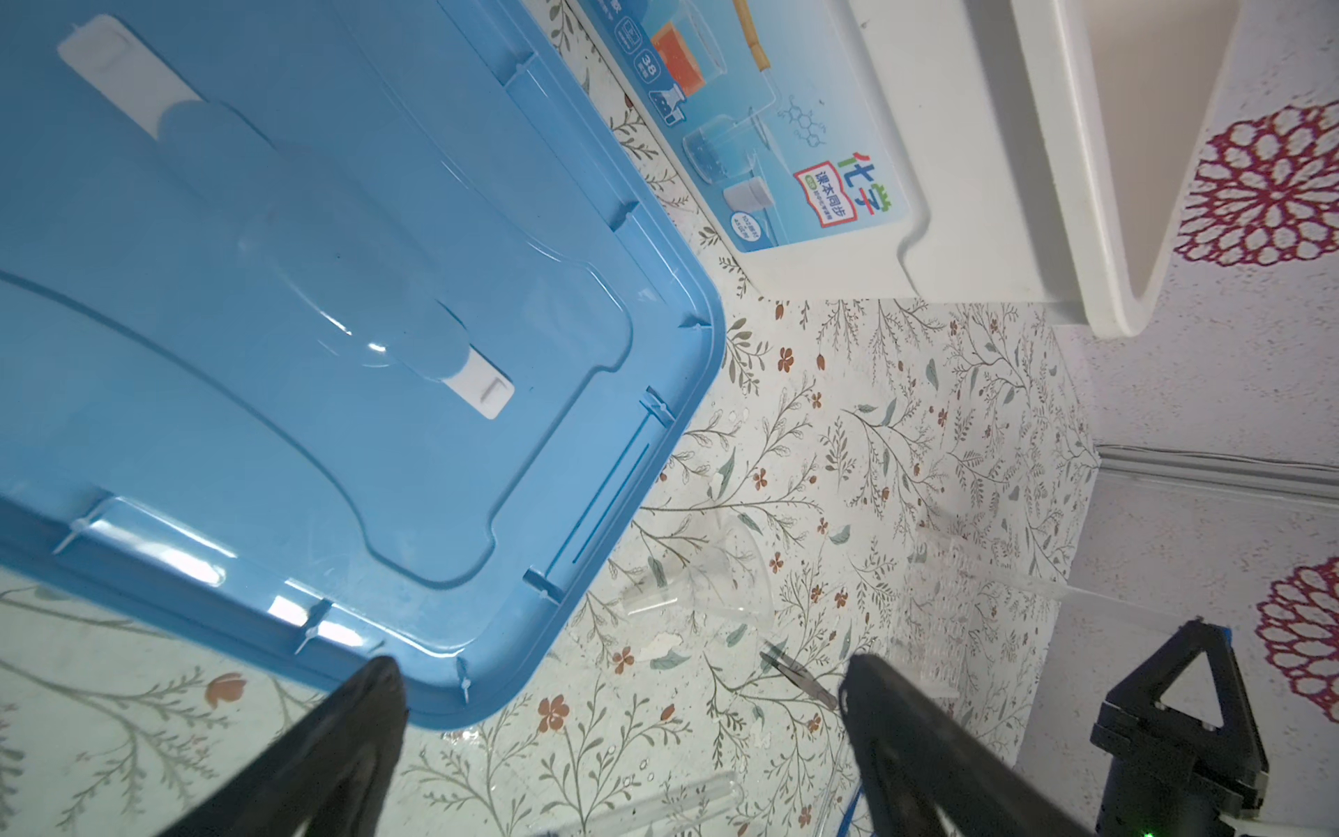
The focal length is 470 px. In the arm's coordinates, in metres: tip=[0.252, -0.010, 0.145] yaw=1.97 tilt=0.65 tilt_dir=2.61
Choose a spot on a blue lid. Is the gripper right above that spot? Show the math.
Blue lid: pixel (365, 329)
Going straight down, the gripper lands at: (464, 510)
Offset right in the picture ~ -0.035 m
Offset up in the picture ~ 0.073 m
Picture right, in the arm's axes = (cos(yaw), sin(yaw)) = (cos(1.97), sin(1.97)) = (-0.389, 0.921)
Picture up, in the arm's axes = (-sin(yaw), cos(yaw)) = (-0.921, -0.389)
Move = offset right * picture right + offset up * picture up = -0.035 * (-0.389, 0.921) + 0.073 * (-0.921, -0.389) = (-0.054, -0.061) m
Goal = tip + move = (0.252, -0.010) + (-0.054, -0.061) = (0.198, -0.071) m
Length of the move = sqrt((-0.054)**2 + (-0.061)**2) = 0.081 m
Lined up (within 0.02 m)? 0.081 >= 0.02, so no
